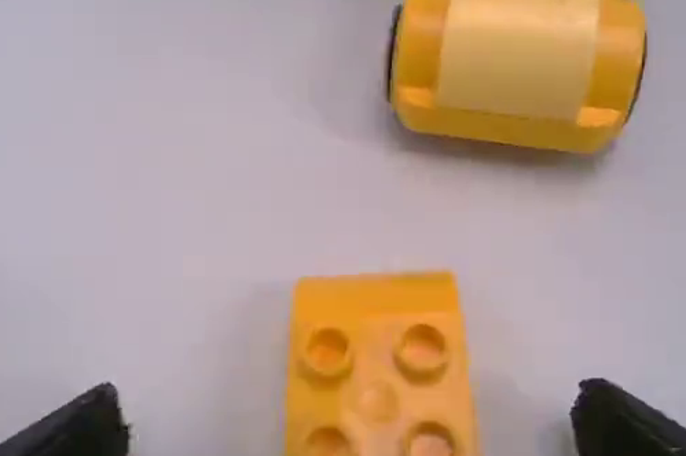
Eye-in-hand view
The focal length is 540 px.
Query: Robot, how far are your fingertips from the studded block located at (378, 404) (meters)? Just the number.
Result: 0.009
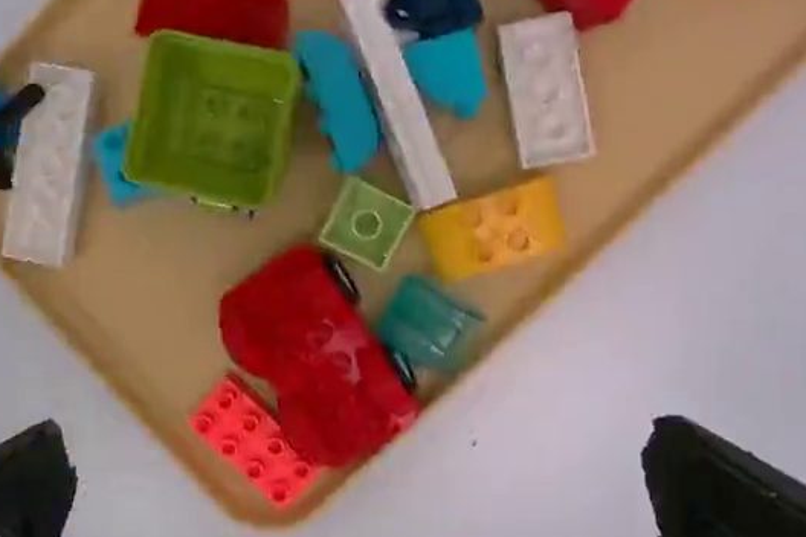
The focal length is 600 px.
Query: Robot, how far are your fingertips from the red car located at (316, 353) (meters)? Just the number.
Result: 0.170
